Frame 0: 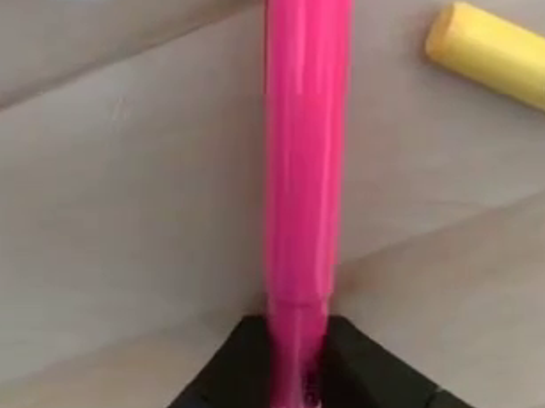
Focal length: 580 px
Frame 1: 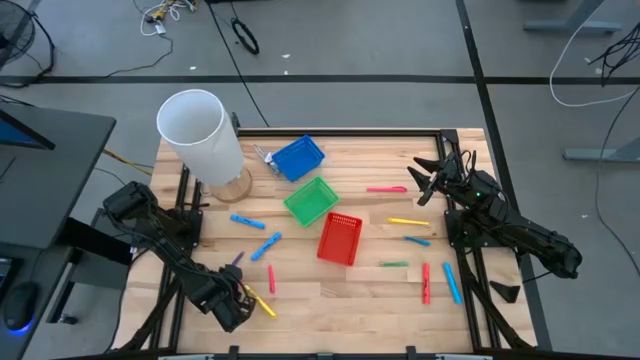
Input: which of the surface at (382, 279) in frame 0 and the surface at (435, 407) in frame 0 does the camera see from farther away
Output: the surface at (382, 279) in frame 0
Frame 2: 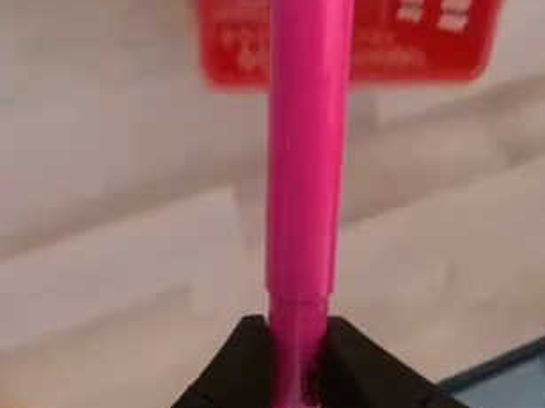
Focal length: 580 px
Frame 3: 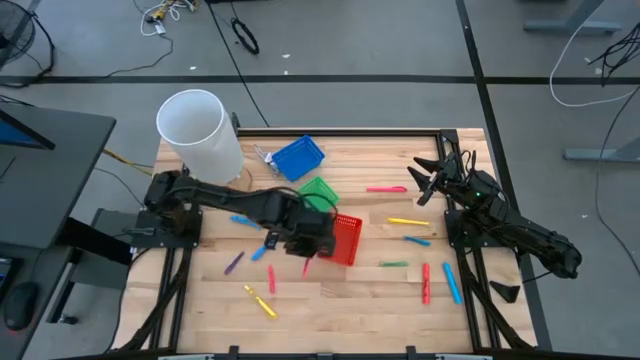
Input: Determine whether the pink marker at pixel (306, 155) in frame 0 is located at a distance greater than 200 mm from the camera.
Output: no
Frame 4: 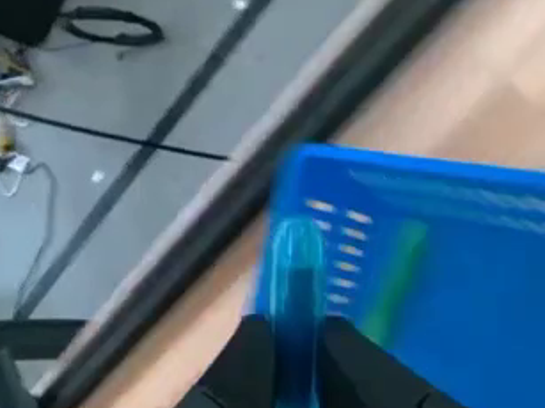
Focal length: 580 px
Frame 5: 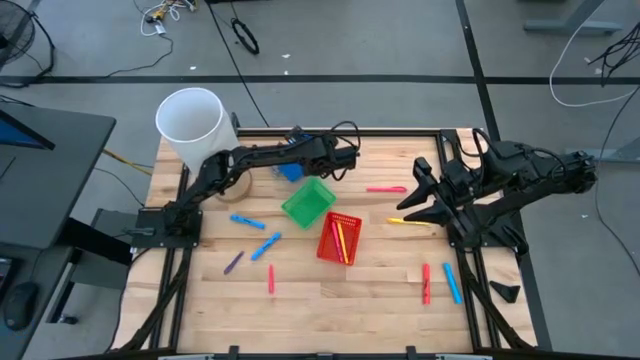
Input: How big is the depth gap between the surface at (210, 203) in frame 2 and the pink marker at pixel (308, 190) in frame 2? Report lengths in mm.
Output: approximately 188 mm
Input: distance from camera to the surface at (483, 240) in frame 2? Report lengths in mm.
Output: approximately 351 mm
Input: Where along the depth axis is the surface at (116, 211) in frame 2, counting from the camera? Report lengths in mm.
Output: approximately 258 mm
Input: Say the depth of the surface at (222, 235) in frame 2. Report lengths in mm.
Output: approximately 283 mm
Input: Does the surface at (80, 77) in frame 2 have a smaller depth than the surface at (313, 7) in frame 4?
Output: yes
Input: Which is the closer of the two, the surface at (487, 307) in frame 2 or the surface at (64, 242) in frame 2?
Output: the surface at (64, 242) in frame 2
